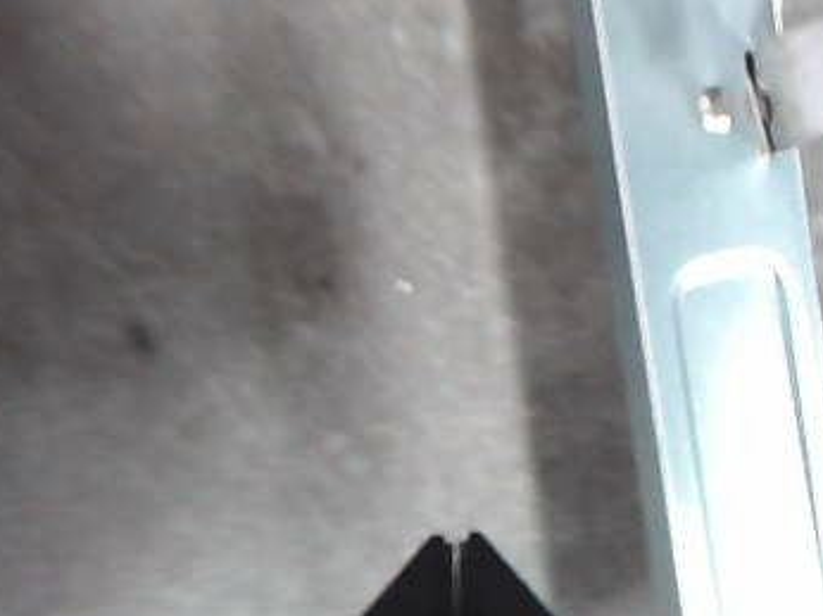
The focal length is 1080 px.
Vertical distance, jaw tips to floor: 4.9 cm
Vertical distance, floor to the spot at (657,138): 4.2 cm
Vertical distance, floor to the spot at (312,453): 0.0 cm
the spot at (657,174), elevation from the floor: 4.2 cm
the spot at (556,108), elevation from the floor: 0.0 cm
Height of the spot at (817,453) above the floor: 4.1 cm
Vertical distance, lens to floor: 16.1 cm
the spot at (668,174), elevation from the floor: 4.2 cm
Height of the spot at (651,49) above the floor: 4.2 cm
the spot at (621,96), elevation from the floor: 4.2 cm
